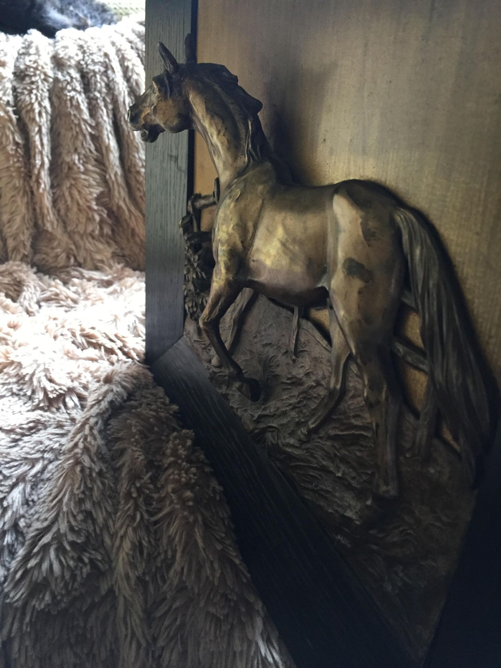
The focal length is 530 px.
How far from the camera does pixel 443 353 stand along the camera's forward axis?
0.28 metres

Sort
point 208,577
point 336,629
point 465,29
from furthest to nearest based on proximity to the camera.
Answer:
point 208,577
point 336,629
point 465,29

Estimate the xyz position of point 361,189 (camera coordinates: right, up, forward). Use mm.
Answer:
(66, 87, 321)

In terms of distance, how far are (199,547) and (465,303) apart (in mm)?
308

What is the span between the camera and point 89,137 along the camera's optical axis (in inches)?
40.1

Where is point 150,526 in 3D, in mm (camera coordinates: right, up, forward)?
(-91, -175, 488)

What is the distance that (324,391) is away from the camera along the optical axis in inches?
14.8

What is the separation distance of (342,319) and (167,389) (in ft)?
1.27

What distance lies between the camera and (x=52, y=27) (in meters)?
1.04

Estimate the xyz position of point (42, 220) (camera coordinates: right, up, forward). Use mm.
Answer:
(-401, 219, 1032)

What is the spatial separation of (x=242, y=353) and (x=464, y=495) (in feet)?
0.81

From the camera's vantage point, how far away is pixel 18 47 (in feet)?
3.25

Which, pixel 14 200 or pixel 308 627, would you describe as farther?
pixel 14 200

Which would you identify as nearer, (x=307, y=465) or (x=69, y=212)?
(x=307, y=465)

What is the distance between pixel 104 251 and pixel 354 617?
873 mm

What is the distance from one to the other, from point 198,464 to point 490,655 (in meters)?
0.32

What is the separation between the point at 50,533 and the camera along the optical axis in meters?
0.47

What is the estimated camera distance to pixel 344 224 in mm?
322

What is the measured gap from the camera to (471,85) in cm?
26

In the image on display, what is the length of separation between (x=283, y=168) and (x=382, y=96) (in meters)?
0.10

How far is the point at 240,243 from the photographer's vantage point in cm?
41

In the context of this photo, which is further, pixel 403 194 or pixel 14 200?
pixel 14 200

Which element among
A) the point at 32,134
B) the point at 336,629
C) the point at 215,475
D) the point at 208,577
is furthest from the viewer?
the point at 32,134
